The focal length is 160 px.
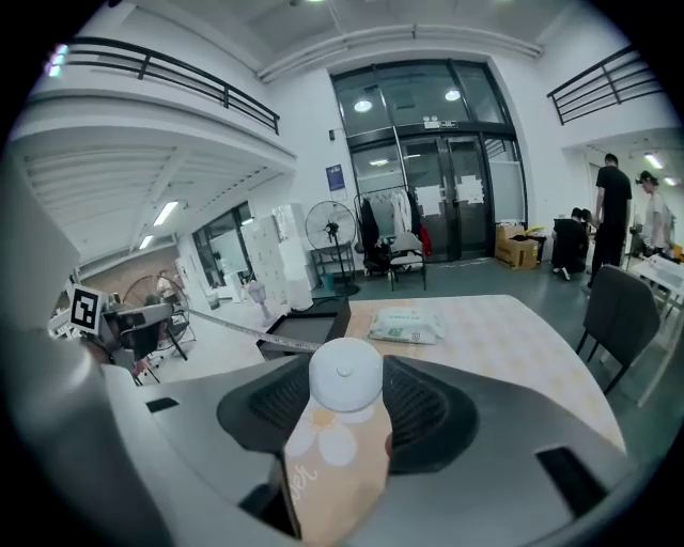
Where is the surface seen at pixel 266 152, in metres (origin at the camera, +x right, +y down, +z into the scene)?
(-1.236, -1.937, 1.972)

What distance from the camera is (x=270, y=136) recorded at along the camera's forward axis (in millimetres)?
1908

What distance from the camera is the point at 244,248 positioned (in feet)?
13.281

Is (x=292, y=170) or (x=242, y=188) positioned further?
(x=242, y=188)

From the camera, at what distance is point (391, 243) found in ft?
10.506

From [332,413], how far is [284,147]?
341.0 centimetres

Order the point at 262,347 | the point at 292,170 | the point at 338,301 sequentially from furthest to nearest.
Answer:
the point at 292,170
the point at 338,301
the point at 262,347

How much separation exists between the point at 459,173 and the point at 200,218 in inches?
268.21

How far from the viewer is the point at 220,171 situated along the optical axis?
7.257 feet

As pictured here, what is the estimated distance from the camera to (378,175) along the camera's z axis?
110.47 inches

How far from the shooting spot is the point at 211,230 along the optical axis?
4.122 meters

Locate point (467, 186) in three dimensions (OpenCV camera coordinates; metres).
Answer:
(2.343, -1.769, 2.451)

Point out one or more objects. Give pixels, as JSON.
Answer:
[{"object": "tape measure", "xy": [345, 374]}, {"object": "thin metal tape", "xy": [241, 329]}]

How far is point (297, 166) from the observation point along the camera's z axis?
274.0 cm

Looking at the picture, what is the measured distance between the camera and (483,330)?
34.2 cm

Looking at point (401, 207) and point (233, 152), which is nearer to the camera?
point (233, 152)

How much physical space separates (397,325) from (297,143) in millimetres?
3695

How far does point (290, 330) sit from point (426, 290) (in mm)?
2236
